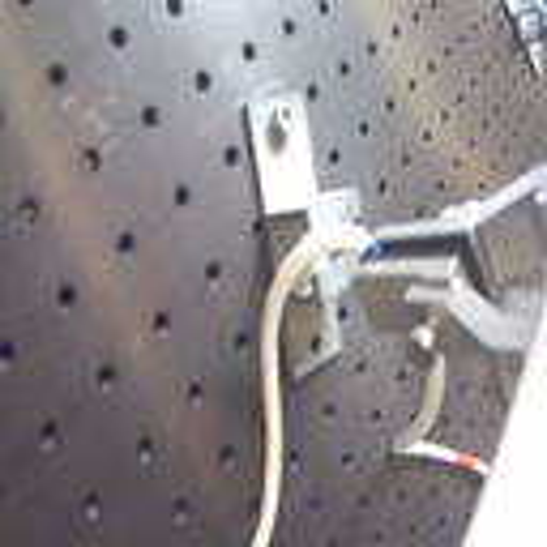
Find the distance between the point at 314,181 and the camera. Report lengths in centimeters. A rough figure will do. It's about 19 cm away.
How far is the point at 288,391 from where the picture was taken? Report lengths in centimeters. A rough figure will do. The depth is 19 cm.
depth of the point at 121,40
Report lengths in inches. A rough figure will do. It's about 6 in away.
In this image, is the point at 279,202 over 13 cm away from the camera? yep
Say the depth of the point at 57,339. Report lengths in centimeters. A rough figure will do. 13 cm.
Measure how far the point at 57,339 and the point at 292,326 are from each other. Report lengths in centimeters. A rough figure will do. About 9 cm.
